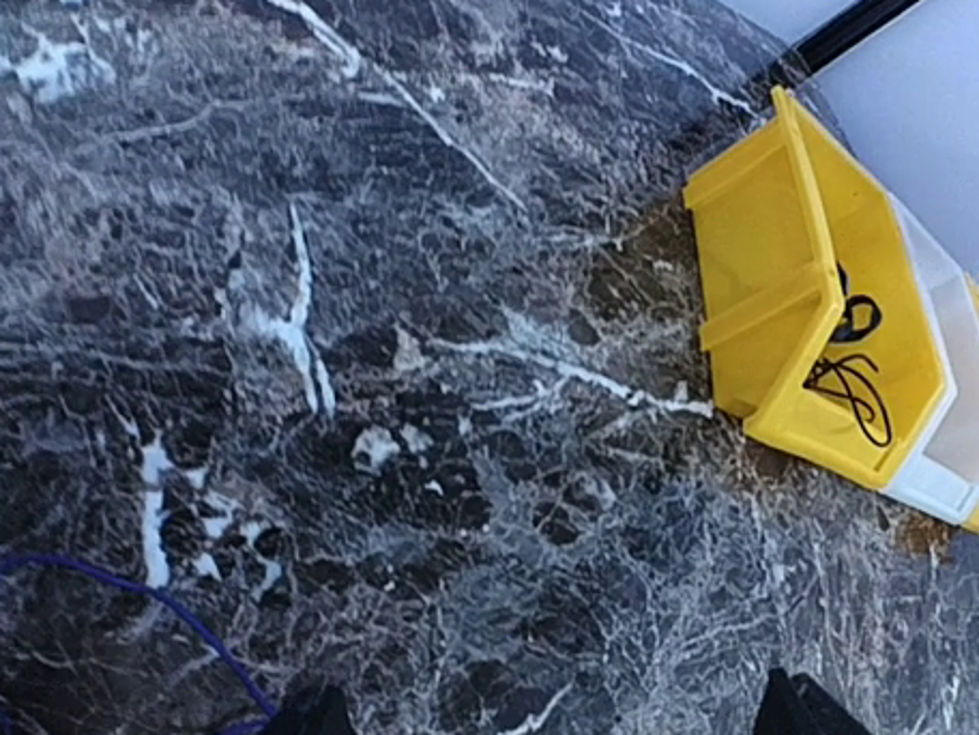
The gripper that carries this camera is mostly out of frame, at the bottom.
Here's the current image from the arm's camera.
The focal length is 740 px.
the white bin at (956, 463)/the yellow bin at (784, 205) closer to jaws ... The yellow bin.
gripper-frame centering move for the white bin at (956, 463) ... Right by 244 mm and down by 141 mm.
